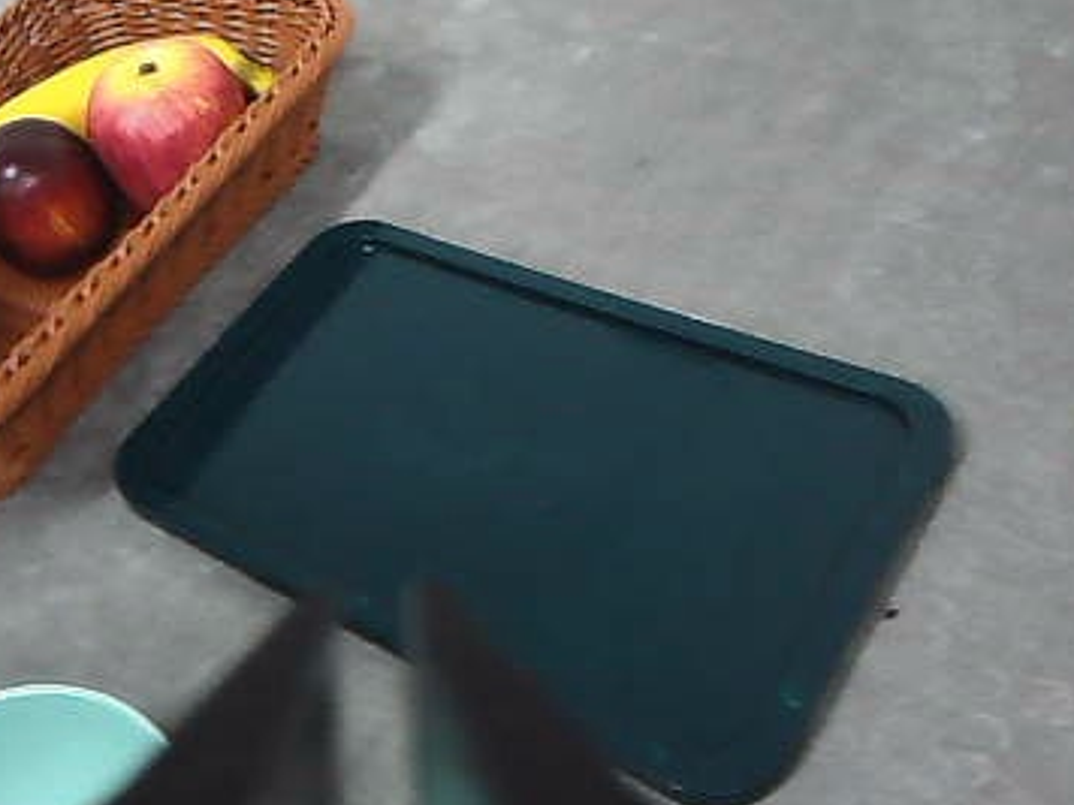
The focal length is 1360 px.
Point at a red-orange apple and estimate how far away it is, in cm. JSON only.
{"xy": [161, 119], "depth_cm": 57.4}
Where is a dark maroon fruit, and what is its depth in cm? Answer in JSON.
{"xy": [40, 191], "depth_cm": 57.2}
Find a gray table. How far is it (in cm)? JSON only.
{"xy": [948, 34], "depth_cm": 59.9}
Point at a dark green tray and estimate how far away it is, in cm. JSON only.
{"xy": [556, 489], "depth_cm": 46.8}
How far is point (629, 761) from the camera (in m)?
0.392
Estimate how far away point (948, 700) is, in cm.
38.8
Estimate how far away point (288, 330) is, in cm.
55.7
